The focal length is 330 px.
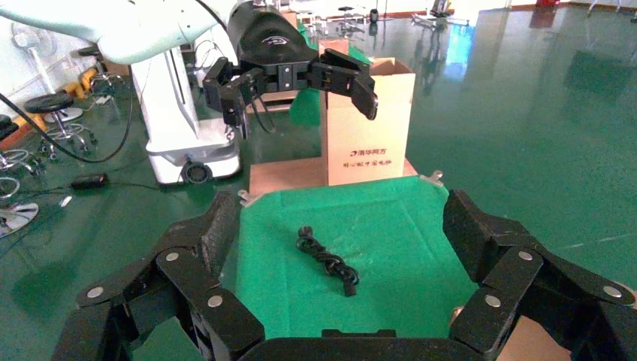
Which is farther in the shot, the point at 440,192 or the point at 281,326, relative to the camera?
the point at 440,192

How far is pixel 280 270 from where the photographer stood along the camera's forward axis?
27.73 inches

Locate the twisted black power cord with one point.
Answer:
[327,260]

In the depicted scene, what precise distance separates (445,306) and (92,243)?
0.85 metres

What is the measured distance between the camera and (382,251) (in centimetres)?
73.3

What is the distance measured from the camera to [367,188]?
90.1cm

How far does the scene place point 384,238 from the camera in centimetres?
76.3

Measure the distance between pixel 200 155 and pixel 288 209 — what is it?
14.28 inches

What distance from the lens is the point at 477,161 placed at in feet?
3.68

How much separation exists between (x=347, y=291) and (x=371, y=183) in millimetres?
359

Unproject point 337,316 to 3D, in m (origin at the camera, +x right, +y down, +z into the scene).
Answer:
(0.032, 0.249, 0.616)

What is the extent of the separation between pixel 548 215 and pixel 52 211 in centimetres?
139.4

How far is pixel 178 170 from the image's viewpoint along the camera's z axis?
3.361ft

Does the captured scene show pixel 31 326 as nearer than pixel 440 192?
Yes

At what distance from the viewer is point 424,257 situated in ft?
2.35

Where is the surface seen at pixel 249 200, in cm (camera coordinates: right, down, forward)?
(-19.4, 4.5, 89.9)

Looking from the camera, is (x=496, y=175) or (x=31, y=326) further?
(x=496, y=175)

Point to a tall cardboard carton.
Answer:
(368,128)

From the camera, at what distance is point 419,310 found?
622mm
